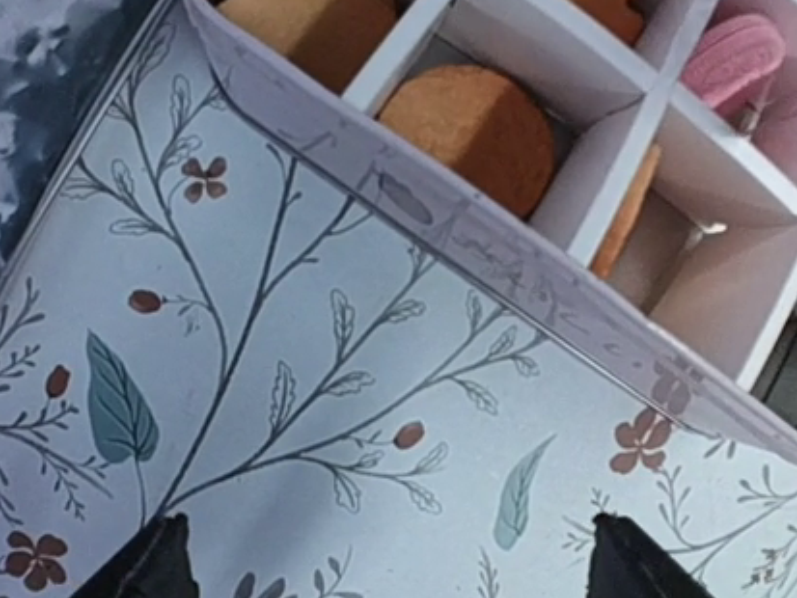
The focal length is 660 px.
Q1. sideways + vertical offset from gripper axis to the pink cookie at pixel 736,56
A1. Move 7.6 cm right and 6.4 cm up.

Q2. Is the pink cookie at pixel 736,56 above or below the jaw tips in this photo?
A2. The pink cookie at pixel 736,56 appears above the jaw tips in the photo.

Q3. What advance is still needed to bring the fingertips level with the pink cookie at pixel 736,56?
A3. 7.1 cm ahead.

